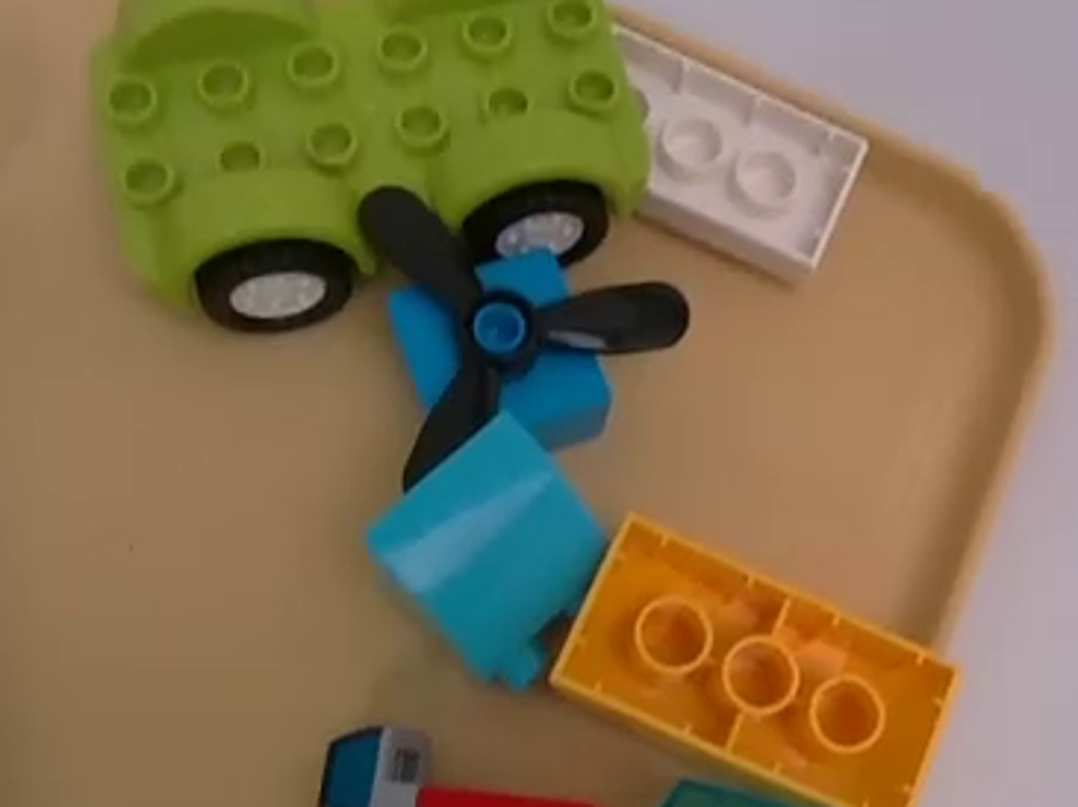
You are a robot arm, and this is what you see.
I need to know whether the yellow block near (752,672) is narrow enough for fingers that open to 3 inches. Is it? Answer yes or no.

Yes

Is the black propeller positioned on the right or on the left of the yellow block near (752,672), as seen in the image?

Left

